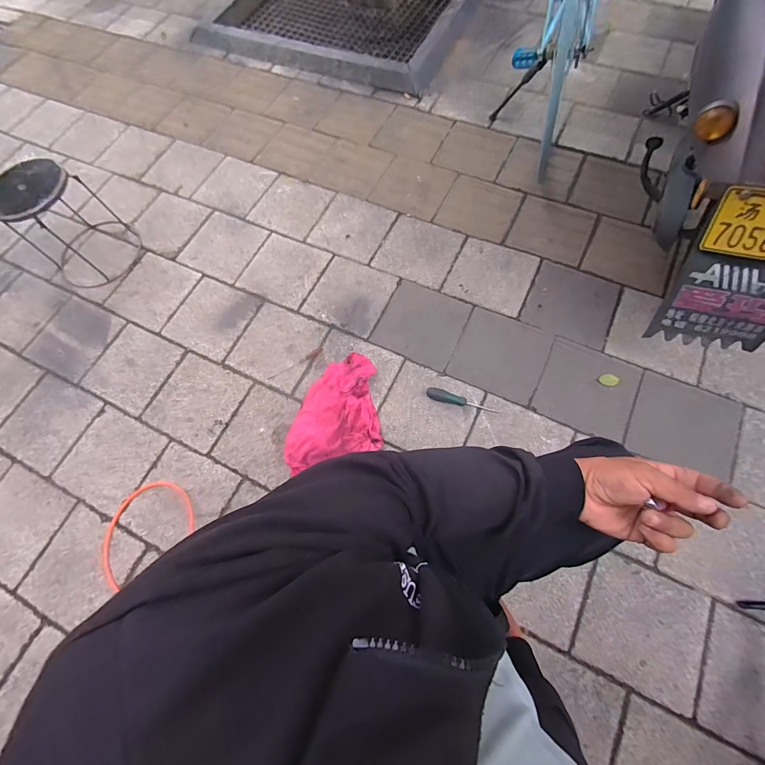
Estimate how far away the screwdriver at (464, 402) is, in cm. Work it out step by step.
Opposite edges: (425, 393), (498, 411)
True size across the line of sight ≈ 20.5 cm
Size in pixels = √((498 − 425)² + (411 − 393)²) = 75 px
Focal length ≈ 380 px
Depth = focal length × true size / size in pixels = 380 × 20.5 / 75 = 103.9 cm
